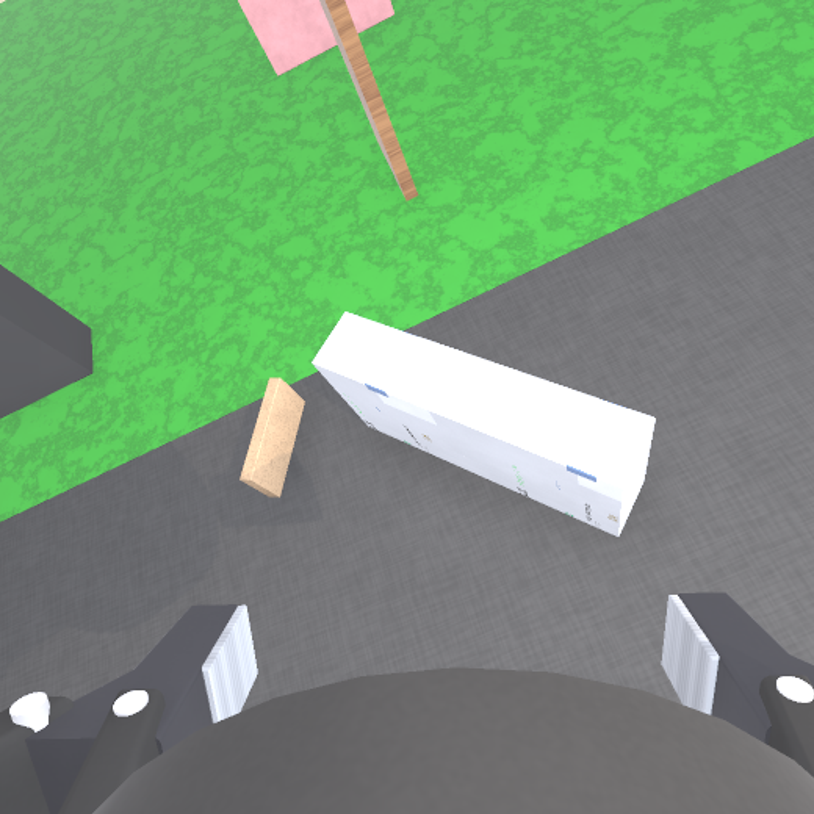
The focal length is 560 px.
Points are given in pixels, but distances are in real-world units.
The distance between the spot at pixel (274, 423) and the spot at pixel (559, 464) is 26.3 cm.
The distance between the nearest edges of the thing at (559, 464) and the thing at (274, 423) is 6.9 cm.
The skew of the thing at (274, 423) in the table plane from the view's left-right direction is 80 deg.
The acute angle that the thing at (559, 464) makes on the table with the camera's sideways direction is 31 deg.
